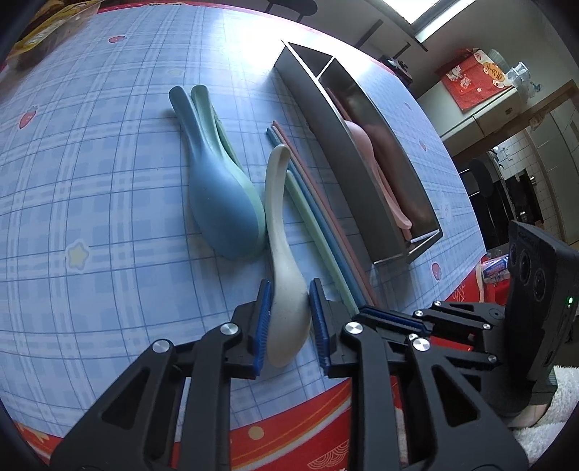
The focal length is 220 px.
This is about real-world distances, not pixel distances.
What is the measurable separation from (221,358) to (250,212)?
0.264 ft

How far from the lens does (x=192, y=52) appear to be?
18.0 centimetres

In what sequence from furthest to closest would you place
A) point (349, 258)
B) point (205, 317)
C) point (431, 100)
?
point (431, 100) → point (349, 258) → point (205, 317)

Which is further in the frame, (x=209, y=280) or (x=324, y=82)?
(x=324, y=82)

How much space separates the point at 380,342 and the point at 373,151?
0.235 meters

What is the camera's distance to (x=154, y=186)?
12.5 centimetres

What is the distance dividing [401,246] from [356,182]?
0.218 feet

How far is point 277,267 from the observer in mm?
129

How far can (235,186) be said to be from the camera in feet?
0.396

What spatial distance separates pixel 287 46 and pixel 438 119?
1.823 meters

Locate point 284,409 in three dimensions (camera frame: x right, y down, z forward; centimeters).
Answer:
(-0.4, 11.9, 11.5)

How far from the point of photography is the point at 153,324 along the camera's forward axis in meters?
0.101

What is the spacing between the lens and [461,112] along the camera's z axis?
3.790 feet

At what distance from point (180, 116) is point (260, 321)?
15.6cm

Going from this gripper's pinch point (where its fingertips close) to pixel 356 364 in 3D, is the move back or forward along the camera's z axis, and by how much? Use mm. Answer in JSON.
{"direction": "back", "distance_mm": 67}

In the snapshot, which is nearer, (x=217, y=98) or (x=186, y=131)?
(x=186, y=131)

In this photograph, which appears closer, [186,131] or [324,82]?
[186,131]

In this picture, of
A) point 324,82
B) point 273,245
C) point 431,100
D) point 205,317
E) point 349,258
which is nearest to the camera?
point 205,317

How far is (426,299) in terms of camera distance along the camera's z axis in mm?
219

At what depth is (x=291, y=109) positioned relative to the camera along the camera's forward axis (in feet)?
0.697

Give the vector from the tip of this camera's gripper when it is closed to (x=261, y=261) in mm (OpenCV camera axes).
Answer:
(-18, -16, 14)

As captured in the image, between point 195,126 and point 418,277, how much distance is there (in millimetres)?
263

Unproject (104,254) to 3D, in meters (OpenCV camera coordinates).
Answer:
(-0.109, 0.013, 0.098)

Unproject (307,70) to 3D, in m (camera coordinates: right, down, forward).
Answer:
(0.019, -0.168, 0.187)

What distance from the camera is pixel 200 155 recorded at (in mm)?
131

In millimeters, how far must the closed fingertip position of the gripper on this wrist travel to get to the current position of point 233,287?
34

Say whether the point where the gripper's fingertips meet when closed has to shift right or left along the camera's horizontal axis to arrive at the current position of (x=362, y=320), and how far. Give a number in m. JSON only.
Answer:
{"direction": "right", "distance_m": 0.052}
